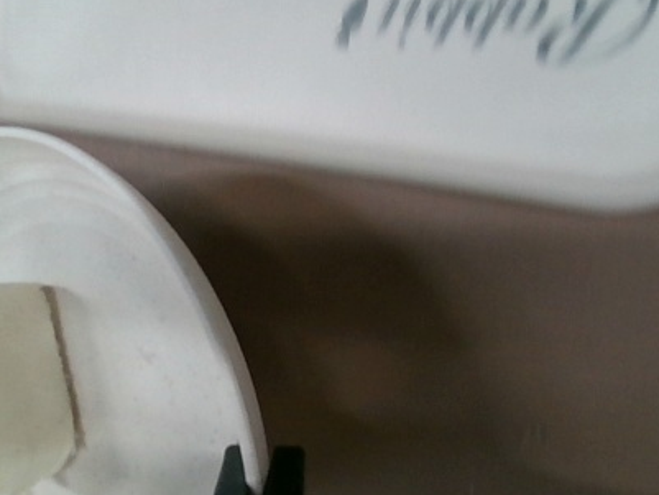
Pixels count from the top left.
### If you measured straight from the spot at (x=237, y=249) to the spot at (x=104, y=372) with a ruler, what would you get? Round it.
0.06 meters.

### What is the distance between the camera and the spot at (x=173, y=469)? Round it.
0.19 meters.

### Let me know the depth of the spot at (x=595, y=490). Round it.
0.17 meters.

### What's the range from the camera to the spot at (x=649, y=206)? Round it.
0.15 meters.

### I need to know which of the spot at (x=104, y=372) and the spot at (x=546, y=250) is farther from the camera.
The spot at (x=104, y=372).

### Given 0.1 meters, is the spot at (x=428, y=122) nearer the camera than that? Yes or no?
No.

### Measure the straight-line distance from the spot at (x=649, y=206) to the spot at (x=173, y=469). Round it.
0.15 meters.

